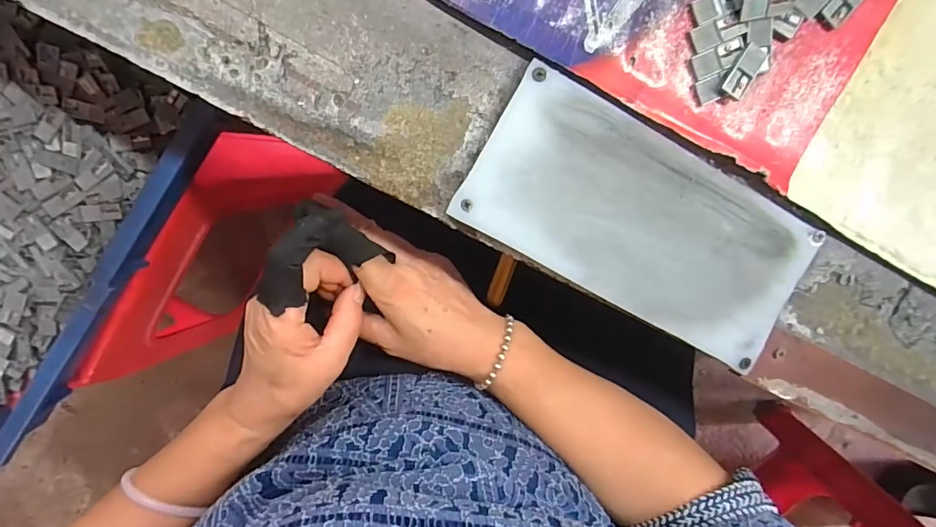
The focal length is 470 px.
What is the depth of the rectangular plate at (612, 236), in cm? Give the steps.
Endpoints: (490, 134), (788, 300)
True span ≈ 19.3 cm
Span in pixels = √((788 − 490)² + (300 − 134)²) = 341 px
Distance from the camera = focal length × true span ÷ span in pixels = 470 × 19.3 ÷ 341 = 26.6 cm
